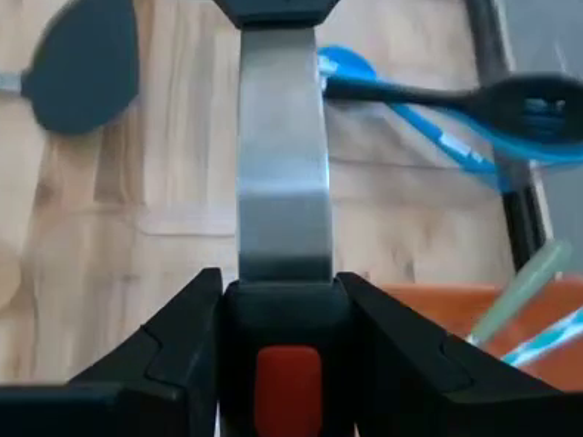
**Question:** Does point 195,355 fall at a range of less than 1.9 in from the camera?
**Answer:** no

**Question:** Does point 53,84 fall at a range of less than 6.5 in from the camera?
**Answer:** no

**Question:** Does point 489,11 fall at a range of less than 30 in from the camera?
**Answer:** yes

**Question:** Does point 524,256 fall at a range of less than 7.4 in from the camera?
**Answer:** no

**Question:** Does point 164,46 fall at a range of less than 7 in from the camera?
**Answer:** no

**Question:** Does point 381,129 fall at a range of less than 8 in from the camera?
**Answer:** no

